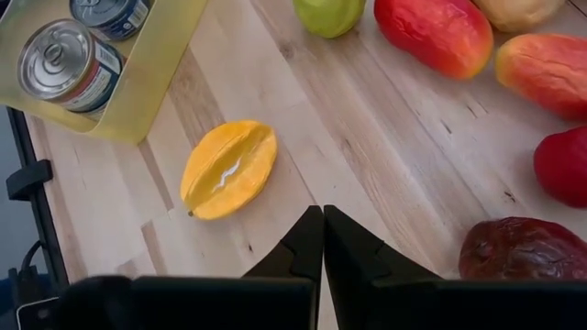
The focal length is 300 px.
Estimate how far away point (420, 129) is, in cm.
27.6
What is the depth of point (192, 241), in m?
0.299
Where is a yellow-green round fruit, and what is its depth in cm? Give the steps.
Location: (328, 16)
Edges: (299, 19), (359, 19)
Size in the image = 359 - 299 = 60 px
Actual size: about 5.7 cm
Distance = focal length * actual size / size in the image = 300 * 5.7 / 60 = 28.5 cm
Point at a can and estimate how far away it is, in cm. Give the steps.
Location: (70, 64)
Edges: (52, 102), (88, 29)
Size in the image = sqrt((88 - 52)^2 + (102 - 29)^2) = 81 px
Actual size: about 7.8 cm
Distance = focal length * actual size / size in the image = 300 * 7.8 / 81 = 28.9 cm
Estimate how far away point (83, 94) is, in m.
0.281
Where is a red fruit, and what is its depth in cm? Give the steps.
Location: (561, 150)
Edges: (560, 134), (560, 201)
Size in the image = 201 - 134 = 67 px
Actual size: about 4.9 cm
Distance = focal length * actual size / size in the image = 300 * 4.9 / 67 = 21.9 cm
